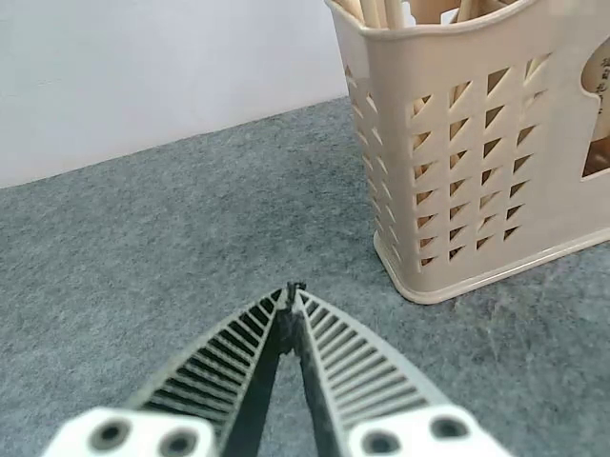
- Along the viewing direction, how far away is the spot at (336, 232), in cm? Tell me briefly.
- Measured from the camera, the spot at (336, 232) is 31.1 cm away.
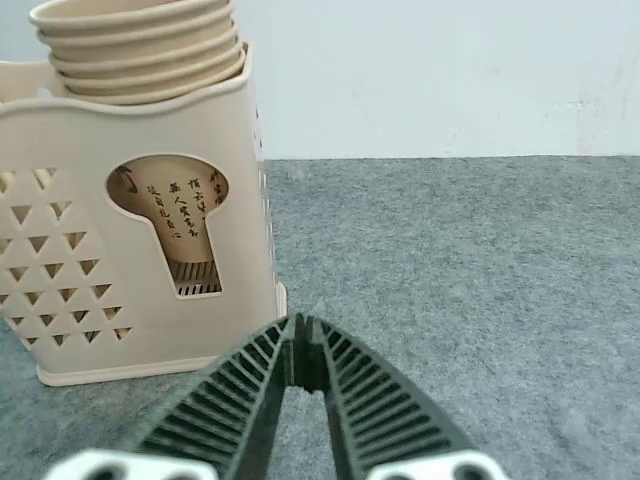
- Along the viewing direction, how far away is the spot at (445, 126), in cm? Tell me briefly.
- Measured from the camera, the spot at (445, 126) is 44.1 cm away.
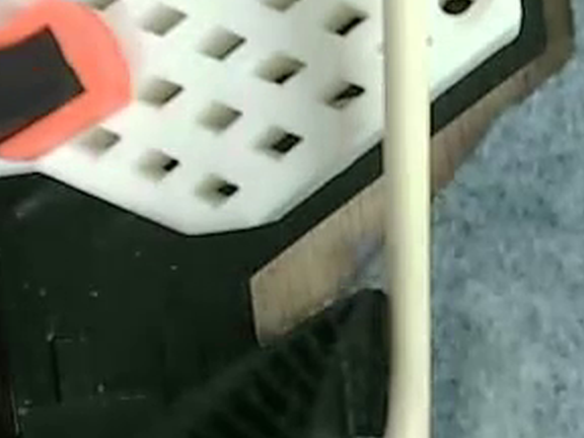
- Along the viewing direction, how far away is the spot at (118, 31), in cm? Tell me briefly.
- Measured from the camera, the spot at (118, 31) is 14.0 cm away.
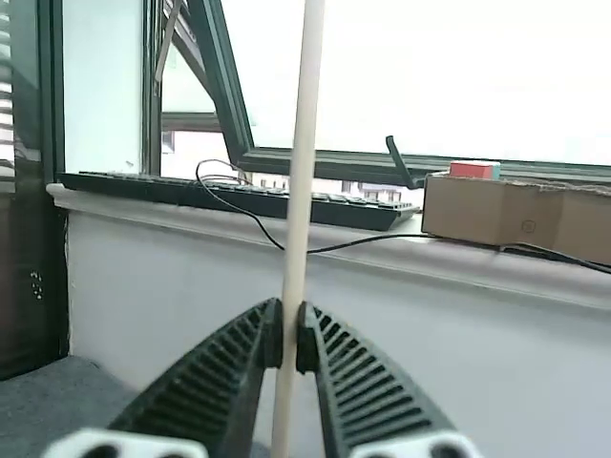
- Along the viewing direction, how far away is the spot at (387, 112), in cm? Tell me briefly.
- Measured from the camera, the spot at (387, 112) is 76.0 cm away.
